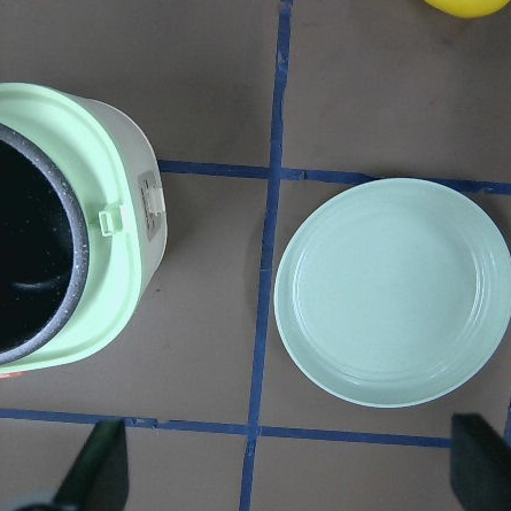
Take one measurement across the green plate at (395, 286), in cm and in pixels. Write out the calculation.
True size: about 20.3 cm
Edge pixels: (394, 179), (394, 407)
Size in the image = 407 - 179 = 228 px
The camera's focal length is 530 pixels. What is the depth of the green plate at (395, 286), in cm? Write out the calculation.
Depth = focal length * true size / size in the image = 530 * 20.3 / 228 = 47.2 cm
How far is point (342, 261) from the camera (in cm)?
45.4
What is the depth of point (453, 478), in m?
0.15
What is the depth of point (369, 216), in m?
0.45
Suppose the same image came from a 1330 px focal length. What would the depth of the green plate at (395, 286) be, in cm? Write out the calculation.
Depth = focal length * true size / size in the image = 1330 * 20.3 / 228 = 118.4 cm
